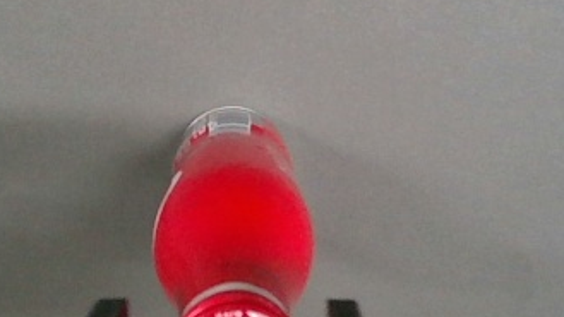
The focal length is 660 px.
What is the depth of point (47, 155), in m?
0.298
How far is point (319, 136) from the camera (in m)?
0.303
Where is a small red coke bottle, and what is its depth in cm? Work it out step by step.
Position in the image: (230, 252)
Edges: (156, 274), (311, 274)
Span in the image = 311 − 156 = 155 px
Real span ≈ 4.2 cm
Distance = focal length × real span ÷ span in the image = 660 × 4.2 ÷ 155 = 17.9 cm
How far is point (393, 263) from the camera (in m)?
0.316
